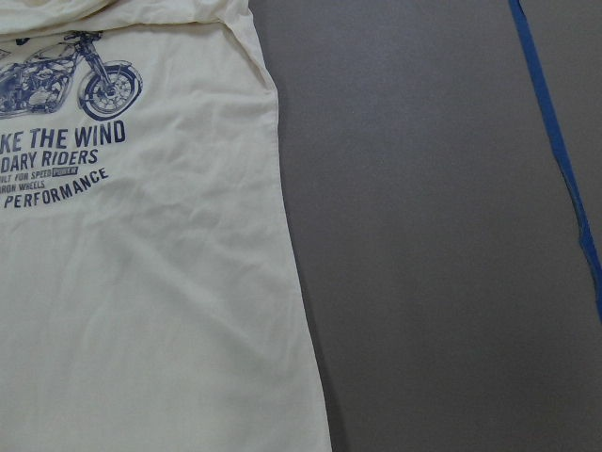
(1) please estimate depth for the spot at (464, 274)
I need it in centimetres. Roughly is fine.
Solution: 29 centimetres
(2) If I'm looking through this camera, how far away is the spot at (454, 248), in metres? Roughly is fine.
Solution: 0.29 metres
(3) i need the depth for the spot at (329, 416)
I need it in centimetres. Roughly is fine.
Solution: 26 centimetres
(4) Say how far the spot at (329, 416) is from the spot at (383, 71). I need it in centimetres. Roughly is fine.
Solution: 25 centimetres
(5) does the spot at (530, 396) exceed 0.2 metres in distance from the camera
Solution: yes
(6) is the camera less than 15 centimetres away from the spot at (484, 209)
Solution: no
